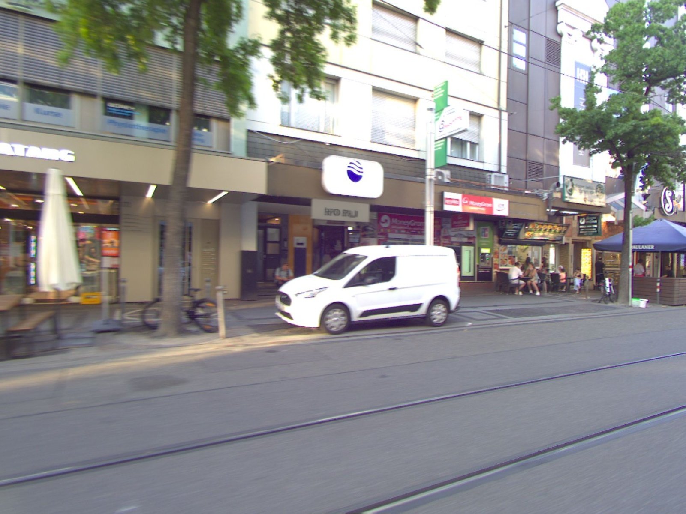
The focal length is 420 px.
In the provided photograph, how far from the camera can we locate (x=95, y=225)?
11929mm

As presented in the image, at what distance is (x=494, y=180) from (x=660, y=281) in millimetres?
7110

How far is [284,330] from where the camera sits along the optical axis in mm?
8611

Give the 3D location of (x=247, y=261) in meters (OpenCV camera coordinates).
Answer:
(-2.90, 0.15, 12.97)

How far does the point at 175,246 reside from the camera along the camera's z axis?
8.23 meters

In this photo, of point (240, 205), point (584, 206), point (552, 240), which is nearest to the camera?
point (240, 205)

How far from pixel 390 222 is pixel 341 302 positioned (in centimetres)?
730

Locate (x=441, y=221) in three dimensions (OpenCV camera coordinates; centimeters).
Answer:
(396, -138, 1682)

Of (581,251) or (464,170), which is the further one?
(581,251)

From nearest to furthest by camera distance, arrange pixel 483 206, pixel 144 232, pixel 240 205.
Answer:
pixel 144 232
pixel 240 205
pixel 483 206

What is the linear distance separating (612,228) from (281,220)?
17423 mm

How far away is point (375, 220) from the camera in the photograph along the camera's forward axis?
15350 mm

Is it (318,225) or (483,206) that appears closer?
(483,206)

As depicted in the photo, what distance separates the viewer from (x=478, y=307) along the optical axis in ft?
40.7

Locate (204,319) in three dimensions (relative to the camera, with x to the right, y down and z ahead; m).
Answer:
(-2.85, 1.24, 8.82)

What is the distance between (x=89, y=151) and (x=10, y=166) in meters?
1.36

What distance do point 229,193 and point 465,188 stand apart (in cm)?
761

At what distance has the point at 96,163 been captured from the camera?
9057mm

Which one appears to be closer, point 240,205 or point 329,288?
point 329,288

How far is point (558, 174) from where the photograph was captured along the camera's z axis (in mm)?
20060

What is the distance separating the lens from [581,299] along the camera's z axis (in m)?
15.1

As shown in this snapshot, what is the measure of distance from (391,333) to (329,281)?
1.69 meters

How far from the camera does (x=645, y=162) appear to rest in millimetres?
16613
